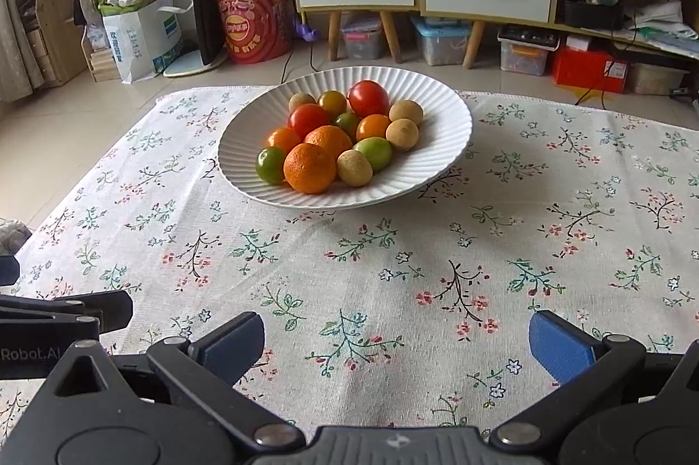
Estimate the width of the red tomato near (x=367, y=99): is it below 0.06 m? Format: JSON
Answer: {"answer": true}
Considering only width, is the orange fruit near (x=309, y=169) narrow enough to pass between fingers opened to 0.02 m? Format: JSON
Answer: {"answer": false}
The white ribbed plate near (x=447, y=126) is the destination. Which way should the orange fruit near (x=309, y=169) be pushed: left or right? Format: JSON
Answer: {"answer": "right"}
